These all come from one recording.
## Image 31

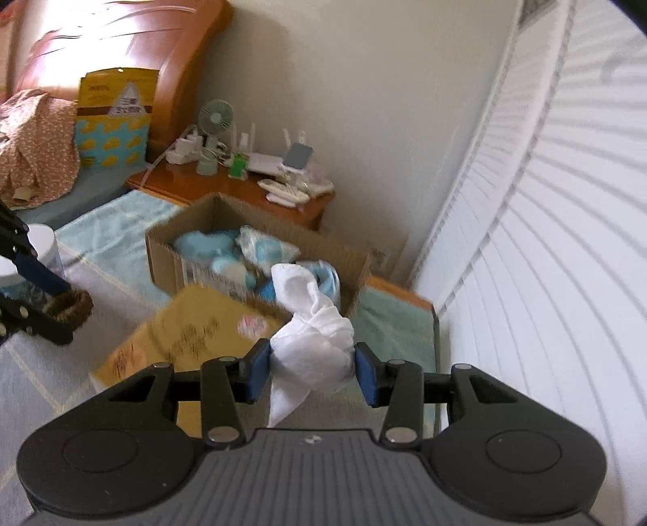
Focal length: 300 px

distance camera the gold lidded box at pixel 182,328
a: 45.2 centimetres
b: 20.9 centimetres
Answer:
b
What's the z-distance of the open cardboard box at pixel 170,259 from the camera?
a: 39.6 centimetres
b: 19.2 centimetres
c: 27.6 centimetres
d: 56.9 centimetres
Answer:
c
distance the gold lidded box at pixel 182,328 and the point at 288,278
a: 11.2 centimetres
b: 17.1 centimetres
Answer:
a
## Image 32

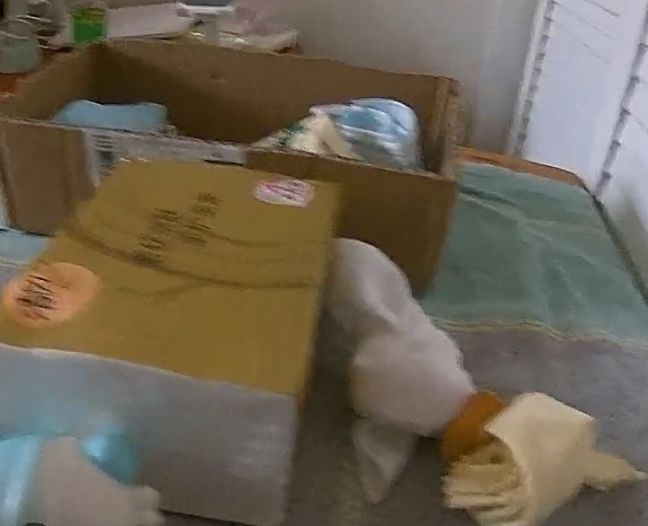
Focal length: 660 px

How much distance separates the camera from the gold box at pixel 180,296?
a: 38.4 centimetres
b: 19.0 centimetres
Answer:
b
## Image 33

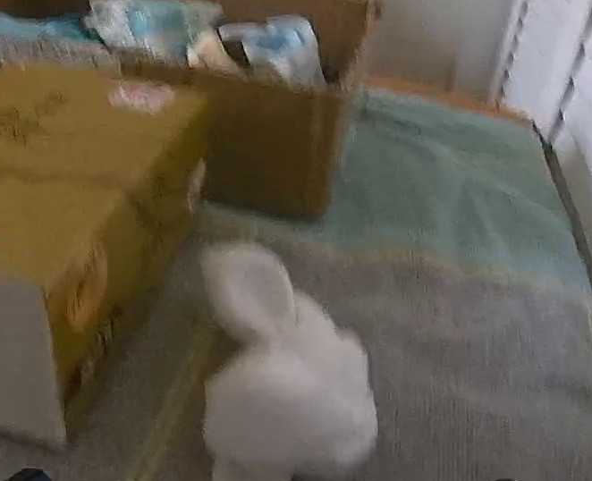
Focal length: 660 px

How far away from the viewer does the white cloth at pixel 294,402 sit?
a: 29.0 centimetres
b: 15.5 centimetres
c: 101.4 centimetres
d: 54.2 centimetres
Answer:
b
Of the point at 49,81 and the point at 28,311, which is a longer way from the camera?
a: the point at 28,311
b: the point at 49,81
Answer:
b
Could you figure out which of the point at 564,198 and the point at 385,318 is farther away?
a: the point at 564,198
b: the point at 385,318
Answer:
a
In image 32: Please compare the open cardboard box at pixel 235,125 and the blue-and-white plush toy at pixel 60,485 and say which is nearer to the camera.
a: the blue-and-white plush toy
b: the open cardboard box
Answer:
a
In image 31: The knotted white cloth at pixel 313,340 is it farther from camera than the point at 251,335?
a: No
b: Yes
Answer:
a
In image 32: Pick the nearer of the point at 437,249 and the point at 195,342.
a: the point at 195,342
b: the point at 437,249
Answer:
a
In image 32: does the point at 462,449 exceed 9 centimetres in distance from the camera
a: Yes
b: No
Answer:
a
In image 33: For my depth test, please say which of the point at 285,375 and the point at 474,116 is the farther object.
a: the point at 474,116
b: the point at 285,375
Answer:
a
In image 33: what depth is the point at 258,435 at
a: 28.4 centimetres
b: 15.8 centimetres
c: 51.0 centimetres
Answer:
b
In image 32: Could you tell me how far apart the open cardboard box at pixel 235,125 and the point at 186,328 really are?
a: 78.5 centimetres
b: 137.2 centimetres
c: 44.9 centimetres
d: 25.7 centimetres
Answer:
d
